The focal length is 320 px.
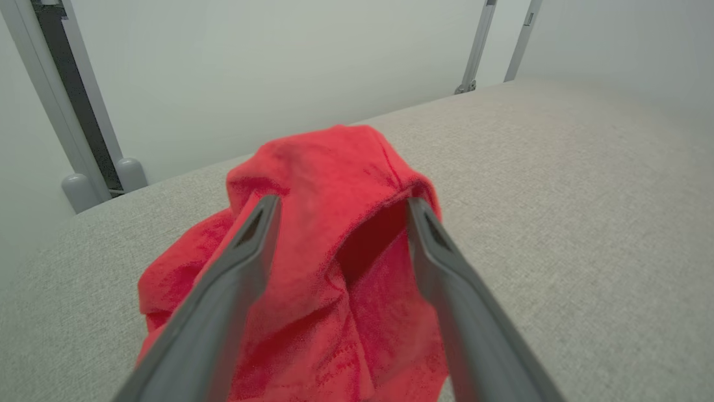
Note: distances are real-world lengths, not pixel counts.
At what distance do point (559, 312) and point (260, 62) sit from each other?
612 millimetres

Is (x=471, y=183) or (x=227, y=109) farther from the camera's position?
(x=227, y=109)

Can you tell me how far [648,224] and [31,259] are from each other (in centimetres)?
55.5

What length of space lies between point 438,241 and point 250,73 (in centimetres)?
61.9

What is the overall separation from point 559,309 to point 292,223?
20.2cm

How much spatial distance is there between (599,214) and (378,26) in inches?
25.26

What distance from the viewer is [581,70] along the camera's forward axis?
854 mm

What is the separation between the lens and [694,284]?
25.2cm

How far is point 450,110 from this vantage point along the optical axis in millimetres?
513

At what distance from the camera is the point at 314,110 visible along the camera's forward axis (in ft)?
2.479

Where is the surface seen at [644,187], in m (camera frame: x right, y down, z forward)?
(0.326, -0.015, 0.359)

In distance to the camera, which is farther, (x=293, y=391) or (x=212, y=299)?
(x=293, y=391)

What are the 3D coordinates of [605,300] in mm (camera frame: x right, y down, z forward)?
(176, 70, 226)

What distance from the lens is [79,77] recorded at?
42.8 centimetres

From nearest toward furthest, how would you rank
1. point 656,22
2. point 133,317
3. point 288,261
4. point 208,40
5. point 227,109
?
point 288,261
point 133,317
point 208,40
point 227,109
point 656,22

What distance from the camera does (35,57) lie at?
382 mm

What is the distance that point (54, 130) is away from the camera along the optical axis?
1.438 feet

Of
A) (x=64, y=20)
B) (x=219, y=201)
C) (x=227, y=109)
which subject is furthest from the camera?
(x=227, y=109)

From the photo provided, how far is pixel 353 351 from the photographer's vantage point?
0.116m

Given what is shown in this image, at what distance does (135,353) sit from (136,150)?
48.1cm

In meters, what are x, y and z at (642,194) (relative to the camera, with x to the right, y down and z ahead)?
(0.311, -0.007, 0.345)

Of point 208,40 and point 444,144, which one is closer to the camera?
point 444,144

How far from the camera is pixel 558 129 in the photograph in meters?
0.459
